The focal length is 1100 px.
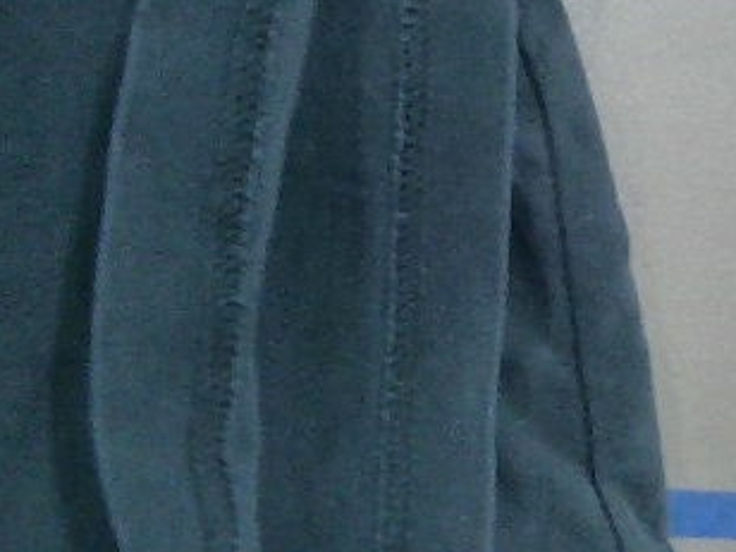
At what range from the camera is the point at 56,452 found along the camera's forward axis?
196 millimetres

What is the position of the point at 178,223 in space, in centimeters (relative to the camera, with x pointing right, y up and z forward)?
(-3.2, 0.9, 19.6)

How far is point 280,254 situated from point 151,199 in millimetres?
24

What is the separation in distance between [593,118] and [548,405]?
5.5 cm

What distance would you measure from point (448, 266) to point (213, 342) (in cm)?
4.3

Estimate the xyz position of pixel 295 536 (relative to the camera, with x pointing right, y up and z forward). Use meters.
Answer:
(-0.012, -0.046, 0.199)

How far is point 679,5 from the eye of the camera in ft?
0.710

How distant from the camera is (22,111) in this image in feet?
0.636

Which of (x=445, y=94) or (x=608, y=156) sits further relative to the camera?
(x=608, y=156)

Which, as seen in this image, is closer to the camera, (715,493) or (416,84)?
(416,84)

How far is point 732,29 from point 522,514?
0.106m

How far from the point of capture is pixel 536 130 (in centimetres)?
20.3

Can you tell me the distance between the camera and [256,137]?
0.641ft

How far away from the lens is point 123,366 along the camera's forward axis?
0.196m

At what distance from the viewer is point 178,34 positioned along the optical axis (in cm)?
19.4

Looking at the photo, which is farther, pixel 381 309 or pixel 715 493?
pixel 715 493

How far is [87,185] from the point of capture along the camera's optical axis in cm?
19.5

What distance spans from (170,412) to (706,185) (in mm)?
112

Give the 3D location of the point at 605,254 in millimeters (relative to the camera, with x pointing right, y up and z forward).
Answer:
(45, 4, 207)

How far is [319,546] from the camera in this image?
0.650 feet

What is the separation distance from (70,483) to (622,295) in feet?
0.341
